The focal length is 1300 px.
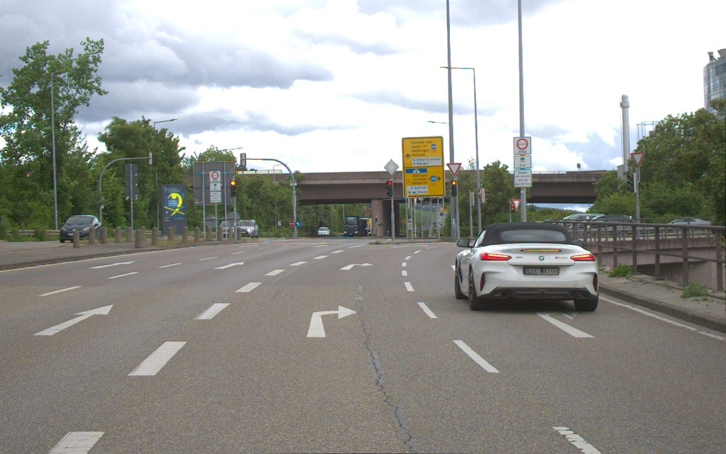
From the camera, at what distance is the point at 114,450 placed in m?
8.15

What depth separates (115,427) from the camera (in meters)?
8.94

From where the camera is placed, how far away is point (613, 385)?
11270mm

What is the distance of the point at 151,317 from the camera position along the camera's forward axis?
1790cm

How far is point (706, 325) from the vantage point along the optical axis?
669 inches

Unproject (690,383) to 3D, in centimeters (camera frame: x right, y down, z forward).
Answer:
(292, 142, 1148)

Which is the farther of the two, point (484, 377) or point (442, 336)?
point (442, 336)

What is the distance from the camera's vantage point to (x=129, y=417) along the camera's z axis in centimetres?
947

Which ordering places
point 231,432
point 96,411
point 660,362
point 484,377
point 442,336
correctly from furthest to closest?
point 442,336, point 660,362, point 484,377, point 96,411, point 231,432

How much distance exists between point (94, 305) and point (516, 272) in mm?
6705

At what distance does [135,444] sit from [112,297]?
540 inches

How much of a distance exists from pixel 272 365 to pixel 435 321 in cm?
545

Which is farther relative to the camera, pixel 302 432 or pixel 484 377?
pixel 484 377

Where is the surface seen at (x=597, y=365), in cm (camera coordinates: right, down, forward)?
(232, 140, 1270)

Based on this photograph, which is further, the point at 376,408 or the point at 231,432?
the point at 376,408

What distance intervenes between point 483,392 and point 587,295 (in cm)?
747

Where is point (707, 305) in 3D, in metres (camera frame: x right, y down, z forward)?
(4.93, 1.18, 18.43)

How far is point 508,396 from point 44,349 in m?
5.72

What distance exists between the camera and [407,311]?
748 inches

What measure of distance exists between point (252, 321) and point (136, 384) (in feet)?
20.5

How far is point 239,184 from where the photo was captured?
71916 mm

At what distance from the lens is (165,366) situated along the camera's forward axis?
12389 mm

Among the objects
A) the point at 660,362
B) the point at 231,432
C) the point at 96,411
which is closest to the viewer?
the point at 231,432
